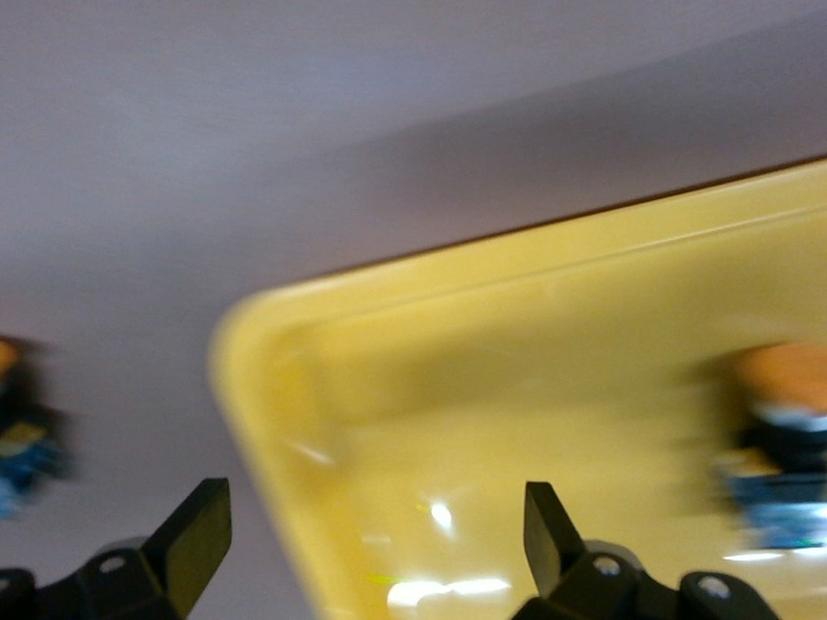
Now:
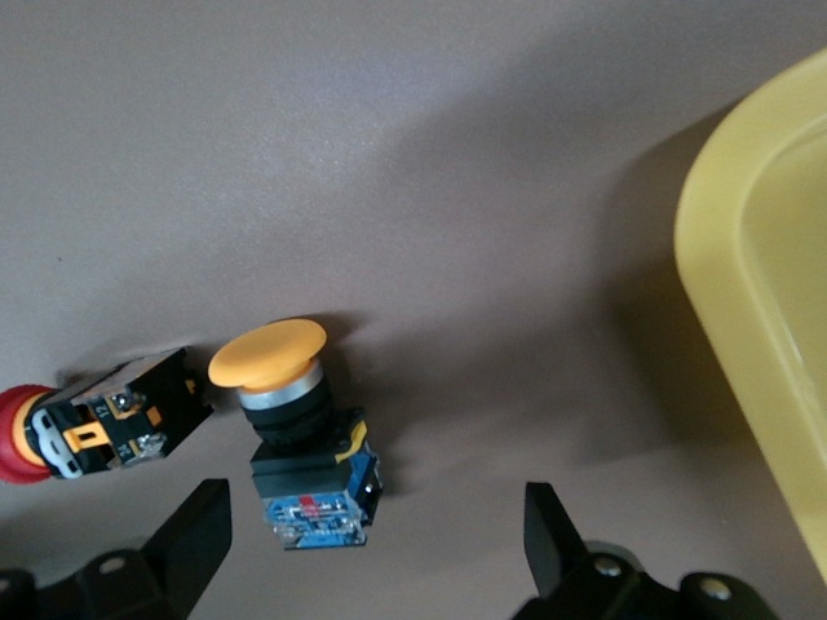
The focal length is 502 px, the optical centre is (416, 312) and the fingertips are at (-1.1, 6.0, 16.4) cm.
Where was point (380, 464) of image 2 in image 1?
[60, 454]
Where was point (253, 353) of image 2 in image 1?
out of view
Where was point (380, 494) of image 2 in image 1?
[51, 477]
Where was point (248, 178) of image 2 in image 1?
out of view
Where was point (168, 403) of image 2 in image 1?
out of view
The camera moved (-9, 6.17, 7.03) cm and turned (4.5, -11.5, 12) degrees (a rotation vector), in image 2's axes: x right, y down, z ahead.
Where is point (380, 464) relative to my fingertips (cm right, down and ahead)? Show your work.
Same point in image 1: (60, 454)
Lens distortion: small
With the camera's turn undone = (60, 454) rotated by (-4.5, 11.5, -12) degrees = (223, 536)
Shift in x = 223 - 380 = -157 px
Pixels from centre = 223 - 416 = -193 px
Depth = (focal length * move right - pixels from centre * move ahead) / shift = (502 * (-9) - (-193) * 7.03) / (-157) = (-4518 - (-1356.79)) / (-157) = -3161.21 / (-157) = 20.1 cm
Right of the camera = (x - centre x) * depth / focal length = (380 - 416) * 20.1 / 502 = -1.4 cm
Down from the camera = (y - centre y) * depth / focal length = (464 - 312) * 20.1 / 502 = 6.1 cm
From the fingertips = (right, down, depth) - fingertips = (-1.4, 6.1, 20.1) - (-1.1, 6.0, 16.4) = (-0.3, 0.1, 3.7) cm
Would the fingertips close on that exact spot? no
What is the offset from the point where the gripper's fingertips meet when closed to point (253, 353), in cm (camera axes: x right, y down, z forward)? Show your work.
Same point in image 1: out of view, so can't triangulate
Depth ≈ 16.0 cm
Right of the camera = (x - centre x) * depth / focal length = (253 - 416) * 16.0 / 502 = -5.2 cm
Down from the camera = (y - centre y) * depth / focal length = (353 - 312) * 16.0 / 502 = 1.3 cm
From the fingertips = (right, down, depth) - fingertips = (-5.2, 1.3, 16.0) - (-1.1, 6.0, 16.4) = (-4.1, -4.7, -0.4) cm
Would the fingertips close on that exact spot? no
